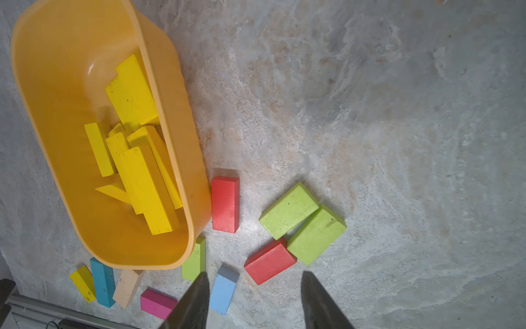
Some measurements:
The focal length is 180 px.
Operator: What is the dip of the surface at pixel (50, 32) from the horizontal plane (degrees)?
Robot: 83
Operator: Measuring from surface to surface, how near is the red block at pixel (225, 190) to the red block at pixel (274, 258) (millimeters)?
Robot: 34
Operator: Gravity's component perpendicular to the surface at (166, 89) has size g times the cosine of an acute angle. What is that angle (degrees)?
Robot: 79
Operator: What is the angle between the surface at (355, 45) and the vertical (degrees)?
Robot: 90
